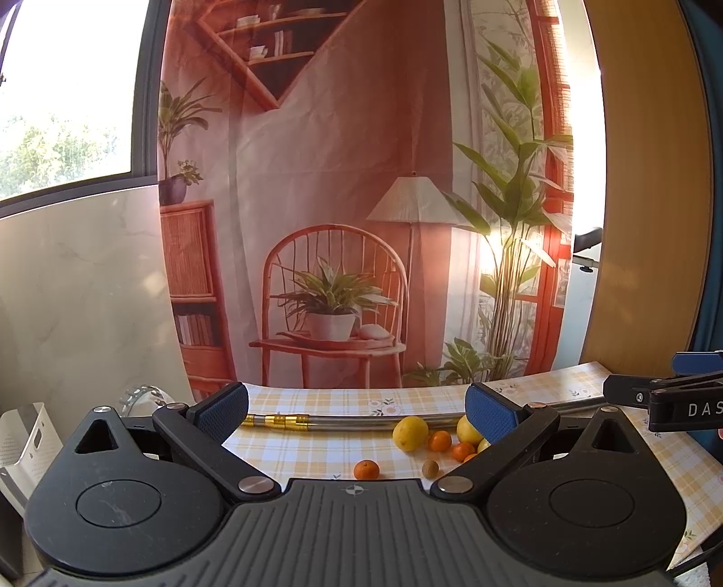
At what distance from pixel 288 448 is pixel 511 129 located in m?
0.92

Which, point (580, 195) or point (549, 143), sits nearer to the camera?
point (549, 143)

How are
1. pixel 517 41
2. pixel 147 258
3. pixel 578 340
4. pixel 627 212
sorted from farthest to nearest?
pixel 147 258 → pixel 578 340 → pixel 517 41 → pixel 627 212

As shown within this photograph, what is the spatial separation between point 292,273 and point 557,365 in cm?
88.5

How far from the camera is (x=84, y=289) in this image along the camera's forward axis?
0.93 meters

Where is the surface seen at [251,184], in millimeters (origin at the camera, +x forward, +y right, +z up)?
(843, -280, 325)

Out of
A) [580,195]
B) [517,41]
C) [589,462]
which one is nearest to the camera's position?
[589,462]

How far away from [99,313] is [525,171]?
57.83 inches

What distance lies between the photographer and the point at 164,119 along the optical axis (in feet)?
2.57

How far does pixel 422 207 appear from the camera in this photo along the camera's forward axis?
839 mm

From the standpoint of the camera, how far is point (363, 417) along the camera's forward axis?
562 millimetres

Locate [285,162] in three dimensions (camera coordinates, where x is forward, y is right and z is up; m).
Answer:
(0.821, -0.181, 0.373)

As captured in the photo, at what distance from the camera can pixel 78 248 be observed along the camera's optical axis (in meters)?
0.88

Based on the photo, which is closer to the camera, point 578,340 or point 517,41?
point 517,41

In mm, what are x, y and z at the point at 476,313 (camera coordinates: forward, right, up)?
(927, 348, -24)

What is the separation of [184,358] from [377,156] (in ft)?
2.87

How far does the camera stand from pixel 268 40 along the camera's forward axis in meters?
0.70

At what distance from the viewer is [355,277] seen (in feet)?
3.00

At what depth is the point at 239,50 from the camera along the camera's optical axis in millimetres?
712

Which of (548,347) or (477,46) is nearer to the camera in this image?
(477,46)

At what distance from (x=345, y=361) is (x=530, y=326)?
57.1 centimetres

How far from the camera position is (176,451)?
2.92 inches

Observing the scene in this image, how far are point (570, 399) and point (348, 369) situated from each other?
631 mm
